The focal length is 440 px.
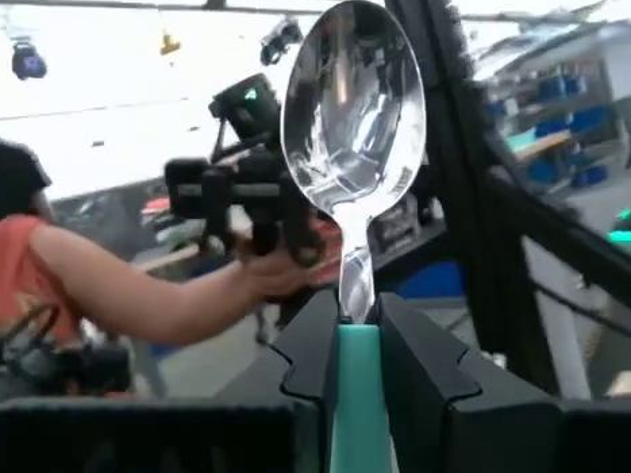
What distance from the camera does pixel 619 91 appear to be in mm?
3822

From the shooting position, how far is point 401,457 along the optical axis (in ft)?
0.275

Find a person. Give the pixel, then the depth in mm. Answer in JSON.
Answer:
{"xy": [0, 281], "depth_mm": 573}

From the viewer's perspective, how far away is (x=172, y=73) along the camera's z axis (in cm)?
354.0

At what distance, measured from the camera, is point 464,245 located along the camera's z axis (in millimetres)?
302

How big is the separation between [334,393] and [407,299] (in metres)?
2.100

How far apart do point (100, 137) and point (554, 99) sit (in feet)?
12.829

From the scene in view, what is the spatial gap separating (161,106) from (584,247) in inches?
146.78

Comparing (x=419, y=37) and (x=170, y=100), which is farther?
(x=170, y=100)

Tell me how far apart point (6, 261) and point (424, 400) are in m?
0.678

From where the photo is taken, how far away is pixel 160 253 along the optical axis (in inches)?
96.69

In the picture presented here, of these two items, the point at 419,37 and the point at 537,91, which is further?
the point at 537,91

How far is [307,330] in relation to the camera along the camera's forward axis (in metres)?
0.082

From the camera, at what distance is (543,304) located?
29.6cm

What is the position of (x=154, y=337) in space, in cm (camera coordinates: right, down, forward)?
(-22.9, 14.3, 62.1)

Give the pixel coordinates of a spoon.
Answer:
(353, 115)

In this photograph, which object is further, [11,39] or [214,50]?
[214,50]

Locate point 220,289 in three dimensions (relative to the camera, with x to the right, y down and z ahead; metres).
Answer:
(-0.124, 0.070, 0.576)

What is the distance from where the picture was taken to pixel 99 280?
0.621 metres
